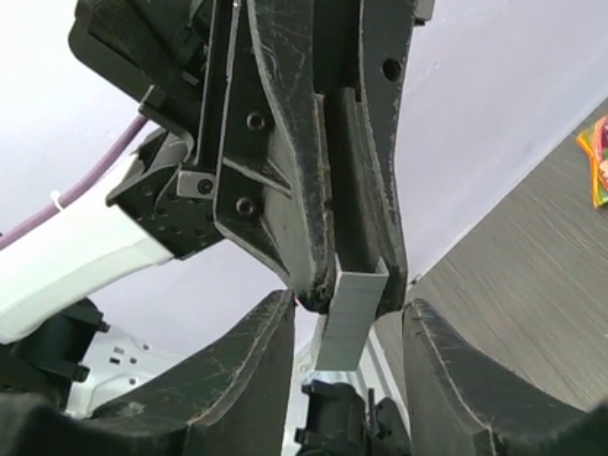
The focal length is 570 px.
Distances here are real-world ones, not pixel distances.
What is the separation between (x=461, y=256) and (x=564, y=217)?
145 millimetres

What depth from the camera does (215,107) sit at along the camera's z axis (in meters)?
0.21

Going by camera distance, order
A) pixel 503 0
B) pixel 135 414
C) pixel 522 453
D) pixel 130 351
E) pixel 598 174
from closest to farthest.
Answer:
pixel 522 453, pixel 135 414, pixel 130 351, pixel 598 174, pixel 503 0

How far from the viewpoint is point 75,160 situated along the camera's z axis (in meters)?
0.70

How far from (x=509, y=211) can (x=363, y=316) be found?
607mm

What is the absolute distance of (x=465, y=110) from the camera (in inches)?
28.72

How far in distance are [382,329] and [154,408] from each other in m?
0.71

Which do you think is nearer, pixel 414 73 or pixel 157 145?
pixel 157 145

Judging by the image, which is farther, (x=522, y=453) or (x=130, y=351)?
(x=130, y=351)

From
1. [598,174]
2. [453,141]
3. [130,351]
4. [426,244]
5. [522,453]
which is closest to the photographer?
[522,453]

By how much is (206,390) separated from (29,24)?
655mm

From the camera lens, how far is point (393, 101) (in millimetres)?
180

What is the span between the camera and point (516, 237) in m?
0.66

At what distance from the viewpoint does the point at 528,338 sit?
560mm

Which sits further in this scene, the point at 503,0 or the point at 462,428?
the point at 503,0

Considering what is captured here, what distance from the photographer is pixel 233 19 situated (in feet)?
0.67

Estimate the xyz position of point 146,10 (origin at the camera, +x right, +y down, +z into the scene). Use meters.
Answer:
(-0.068, -0.095, 0.257)

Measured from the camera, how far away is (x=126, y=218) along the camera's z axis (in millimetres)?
345

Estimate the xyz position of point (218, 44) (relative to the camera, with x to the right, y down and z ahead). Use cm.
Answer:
(-3.0, -6.6, 21.0)

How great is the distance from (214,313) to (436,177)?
371mm

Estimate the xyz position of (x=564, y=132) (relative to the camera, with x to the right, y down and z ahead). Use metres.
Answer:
(0.344, -0.126, 0.726)

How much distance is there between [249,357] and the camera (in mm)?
98
